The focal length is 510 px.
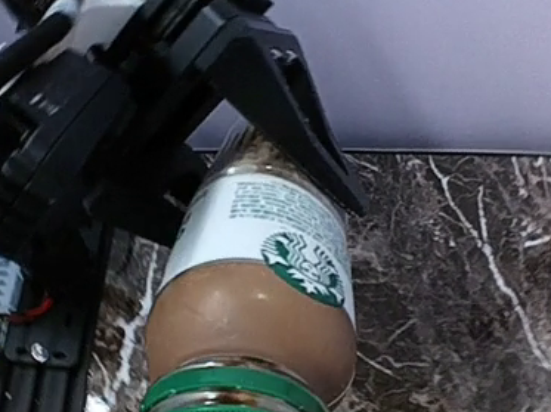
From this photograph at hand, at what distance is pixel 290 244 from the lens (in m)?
0.121

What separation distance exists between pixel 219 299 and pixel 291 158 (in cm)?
6.7

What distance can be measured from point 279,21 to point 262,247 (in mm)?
422

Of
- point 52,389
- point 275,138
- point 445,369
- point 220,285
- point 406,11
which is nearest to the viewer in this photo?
point 220,285

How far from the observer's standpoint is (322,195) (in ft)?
0.512

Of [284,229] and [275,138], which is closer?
[284,229]

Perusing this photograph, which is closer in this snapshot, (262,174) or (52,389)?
(262,174)

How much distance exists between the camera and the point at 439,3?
0.485m

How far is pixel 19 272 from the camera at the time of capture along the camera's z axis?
1.450 ft

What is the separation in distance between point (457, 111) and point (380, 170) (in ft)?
0.452

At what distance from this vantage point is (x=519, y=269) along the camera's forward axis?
48.7cm

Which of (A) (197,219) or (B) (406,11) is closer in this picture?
(A) (197,219)

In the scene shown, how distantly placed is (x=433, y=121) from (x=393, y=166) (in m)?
0.093

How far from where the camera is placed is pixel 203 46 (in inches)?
5.80

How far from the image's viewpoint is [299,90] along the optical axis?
0.166 meters

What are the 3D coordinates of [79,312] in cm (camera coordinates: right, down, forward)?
(-17.4, 9.7, 42.2)

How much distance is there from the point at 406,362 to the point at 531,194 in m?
0.277

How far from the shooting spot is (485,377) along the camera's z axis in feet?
1.352

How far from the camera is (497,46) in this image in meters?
0.527

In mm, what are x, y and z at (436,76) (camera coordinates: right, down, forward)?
(189, -148, 556)

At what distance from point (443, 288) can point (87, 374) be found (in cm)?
33.5

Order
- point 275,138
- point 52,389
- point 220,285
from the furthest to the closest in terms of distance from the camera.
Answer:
point 52,389, point 275,138, point 220,285

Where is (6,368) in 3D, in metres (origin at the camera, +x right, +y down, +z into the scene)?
(-0.231, 0.145, 0.383)
